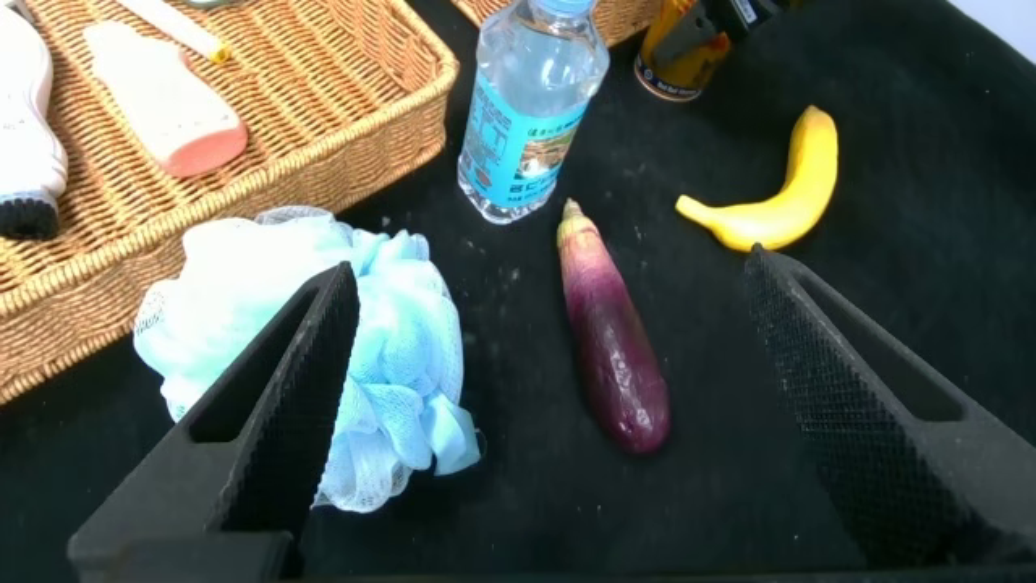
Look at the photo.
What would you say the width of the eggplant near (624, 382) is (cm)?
4.0 cm

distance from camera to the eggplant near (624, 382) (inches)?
11.3 in

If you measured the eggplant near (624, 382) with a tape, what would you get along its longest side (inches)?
6.0 in

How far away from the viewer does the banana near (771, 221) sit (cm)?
37.3 cm

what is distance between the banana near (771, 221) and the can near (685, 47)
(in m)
0.140 m

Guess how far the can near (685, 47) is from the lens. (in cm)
37.9 cm

